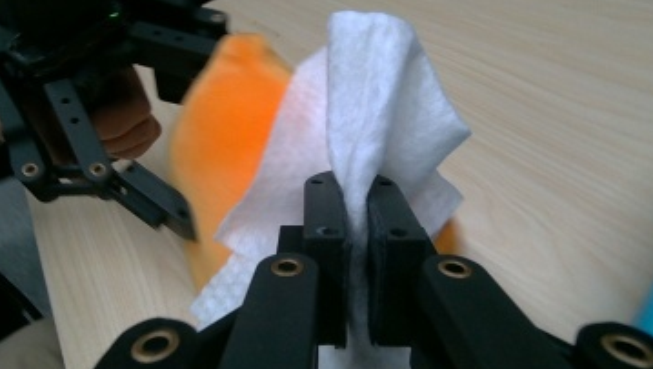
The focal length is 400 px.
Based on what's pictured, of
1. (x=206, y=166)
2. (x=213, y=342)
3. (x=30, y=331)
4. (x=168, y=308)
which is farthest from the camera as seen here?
(x=30, y=331)

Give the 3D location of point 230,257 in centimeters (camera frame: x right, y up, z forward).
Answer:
(-2.9, -2.2, 11.8)

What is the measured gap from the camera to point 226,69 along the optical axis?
126 mm

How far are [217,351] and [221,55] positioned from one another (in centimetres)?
10.0

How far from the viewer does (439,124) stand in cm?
12.1

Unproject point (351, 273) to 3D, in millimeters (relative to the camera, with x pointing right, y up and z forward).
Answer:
(6, -20, 91)

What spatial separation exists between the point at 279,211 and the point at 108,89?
0.135m

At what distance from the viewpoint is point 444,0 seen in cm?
42.3

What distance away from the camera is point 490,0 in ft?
1.333

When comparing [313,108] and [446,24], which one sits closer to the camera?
[313,108]

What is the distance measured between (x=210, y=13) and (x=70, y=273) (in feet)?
0.644

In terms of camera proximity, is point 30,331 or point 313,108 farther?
point 30,331

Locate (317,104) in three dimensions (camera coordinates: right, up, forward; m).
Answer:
(-0.003, 0.023, 0.112)

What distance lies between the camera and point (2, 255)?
3.871ft

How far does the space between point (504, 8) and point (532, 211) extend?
0.252 meters

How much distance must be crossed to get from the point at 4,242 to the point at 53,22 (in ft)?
4.697

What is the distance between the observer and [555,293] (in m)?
0.202

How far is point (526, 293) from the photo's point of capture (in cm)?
20.4

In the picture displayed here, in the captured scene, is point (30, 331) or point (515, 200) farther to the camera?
point (30, 331)

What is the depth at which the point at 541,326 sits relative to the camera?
0.193 metres

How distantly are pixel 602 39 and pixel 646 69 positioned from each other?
4.9cm

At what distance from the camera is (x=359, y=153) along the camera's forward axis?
97 millimetres

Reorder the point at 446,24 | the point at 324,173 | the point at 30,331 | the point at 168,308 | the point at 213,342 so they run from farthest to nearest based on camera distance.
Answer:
the point at 446,24 > the point at 30,331 > the point at 168,308 > the point at 324,173 > the point at 213,342
